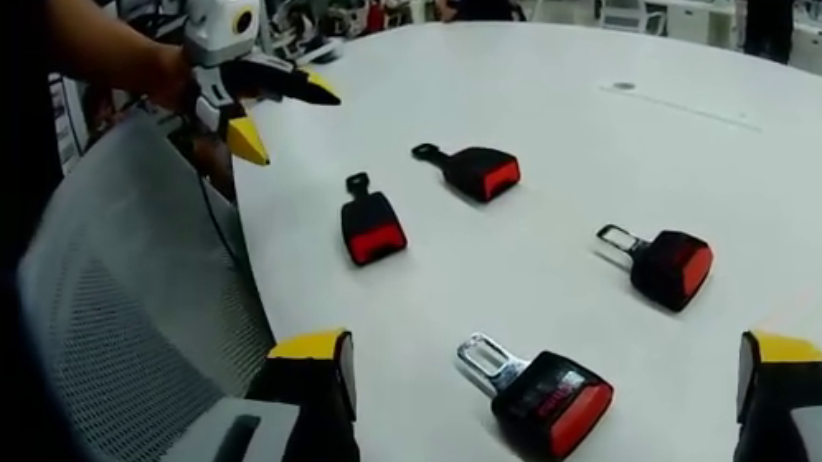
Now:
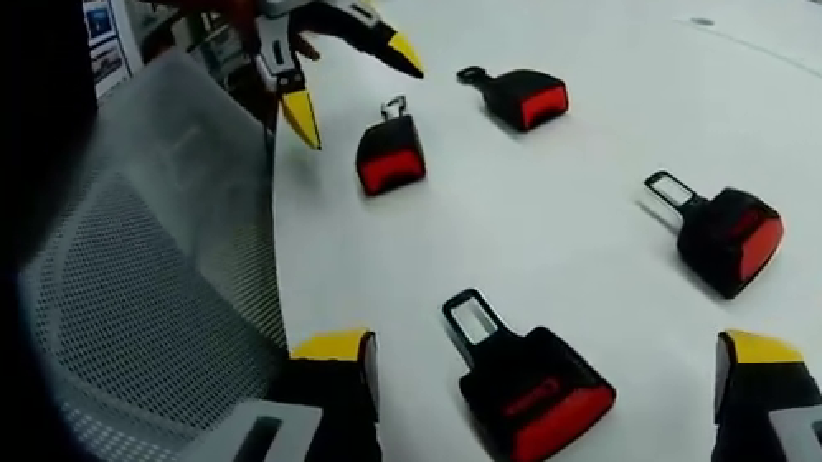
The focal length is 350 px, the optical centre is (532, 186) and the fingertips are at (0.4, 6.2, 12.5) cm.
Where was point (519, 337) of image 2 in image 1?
[528, 362]
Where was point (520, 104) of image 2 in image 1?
[482, 180]
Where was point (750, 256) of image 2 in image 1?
[689, 277]
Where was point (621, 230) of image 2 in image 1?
[582, 273]
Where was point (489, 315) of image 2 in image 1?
[498, 352]
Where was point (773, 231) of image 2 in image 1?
[705, 257]
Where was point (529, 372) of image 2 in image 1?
[545, 383]
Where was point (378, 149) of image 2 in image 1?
[361, 224]
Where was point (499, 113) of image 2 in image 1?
[459, 186]
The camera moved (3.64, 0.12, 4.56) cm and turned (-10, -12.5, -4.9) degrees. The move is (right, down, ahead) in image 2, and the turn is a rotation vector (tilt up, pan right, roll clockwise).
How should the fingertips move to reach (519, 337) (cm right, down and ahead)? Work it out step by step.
Same point in image 1: (528, 362)
Lens distortion: large, but it has little effect on this depth
Without the rotation = (528, 362) rotated by (10, 12.5, 4.9) degrees = (591, 295)
Shift in x = 591 - 519 = 72 px
Pixels from centre = 591 - 532 = 59 px
Depth = (focal length × move right - pixels from centre × move ahead) / shift = (350 × 3.64 - 59 × 4.56) / 72 = (1274 - 269.04) / 72 = 1004.96 / 72 = 14.0 cm
Right of the camera ≈ -0.6 cm
Down from the camera ≈ 6.4 cm
From the fingertips = (right, down, depth) - fingertips = (-0.6, 6.4, 14.0) - (0.4, 6.2, 12.5) = (-1.0, 0.2, 1.5) cm
Between the fingers? maybe
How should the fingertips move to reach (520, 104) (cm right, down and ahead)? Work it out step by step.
Same point in image 1: (482, 180)
Lens distortion: small
Without the rotation = (482, 180) rotated by (10, 12.5, 4.9) degrees = (562, 117)
Shift in x = 562 - 520 = 42 px
Pixels from centre = 562 - 532 = 30 px
Depth = (focal length × move right - pixels from centre × move ahead) / shift = (350 × 3.64 - 30 × 4.56) / 42 = (1274 - 136.8) / 42 = 1137.2 / 42 = 27.1 cm
Right of the camera = (x - centre x) × depth / focal length = (520 - 532) × 27.1 / 350 = -0.9 cm
Down from the camera = (y - centre y) × depth / focal length = (104 - 186) × 27.1 / 350 = -6.3 cm
From the fingertips = (right, down, depth) - fingertips = (-0.9, -6.3, 27.1) - (0.4, 6.2, 12.5) = (-1.3, -12.5, 14.6) cm
Between the fingers? no
